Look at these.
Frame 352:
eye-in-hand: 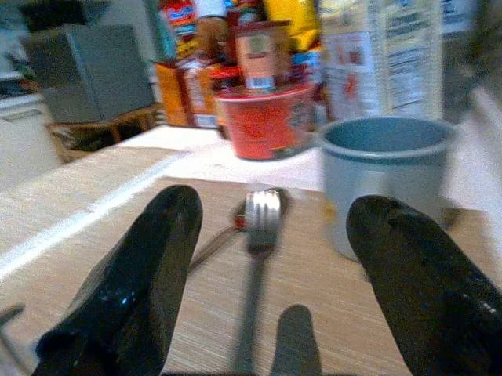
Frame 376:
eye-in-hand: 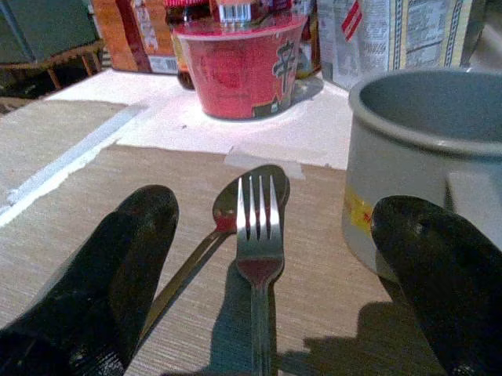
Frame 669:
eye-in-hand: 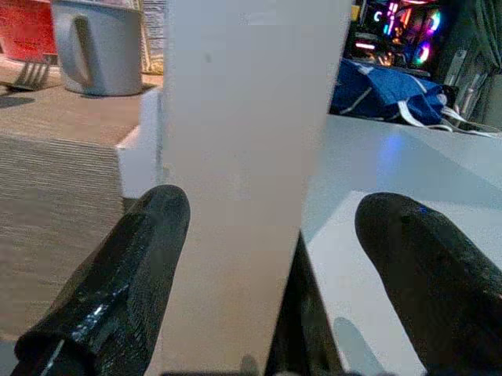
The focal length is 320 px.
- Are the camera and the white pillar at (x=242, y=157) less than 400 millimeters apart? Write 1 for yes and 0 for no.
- 1
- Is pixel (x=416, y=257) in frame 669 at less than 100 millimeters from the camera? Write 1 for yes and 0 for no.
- 1
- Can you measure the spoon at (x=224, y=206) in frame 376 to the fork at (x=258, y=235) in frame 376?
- Roughly 34 millimeters.
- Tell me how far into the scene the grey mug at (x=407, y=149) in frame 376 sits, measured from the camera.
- Roughly 106 millimeters.
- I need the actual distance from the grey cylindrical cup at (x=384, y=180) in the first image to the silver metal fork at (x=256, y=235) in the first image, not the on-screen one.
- Roughly 108 millimeters.
